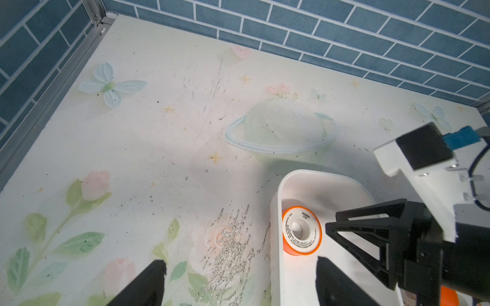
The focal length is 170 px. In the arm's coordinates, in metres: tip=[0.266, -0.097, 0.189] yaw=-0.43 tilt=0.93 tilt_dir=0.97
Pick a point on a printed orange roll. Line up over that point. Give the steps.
Printed orange roll: pixel (302, 226)
Going straight down, the gripper lands at: (213, 254)
Error right in the image: about 0.138 m
Error up in the image: about 0.036 m
Image right, in the arm's axes = (cos(yaw), sin(yaw)) = (cos(-0.43), sin(-0.43)) = (0.909, -0.417)
Image up, in the arm's axes = (-sin(yaw), cos(yaw)) = (0.417, 0.909)
Move = error right * image right + error up * image up = 0.138 * (0.909, -0.417) + 0.036 * (0.417, 0.909) = (0.140, -0.025) m
New position = tip + move = (0.266, -0.097) + (0.140, -0.025) = (0.406, -0.122) m
Distance to move = sqrt(0.140^2 + (-0.025)^2) = 0.142 m
Already lined up (within 0.02 m)? 0.142 >= 0.02, so no
